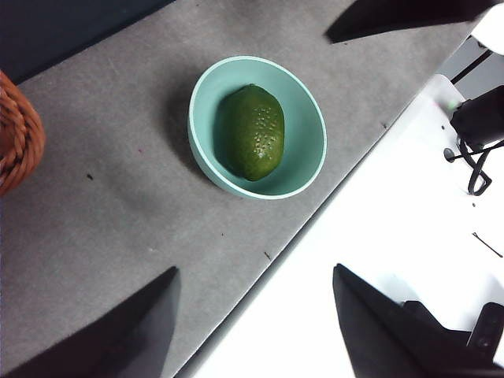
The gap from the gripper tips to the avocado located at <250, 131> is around 17.8 cm.
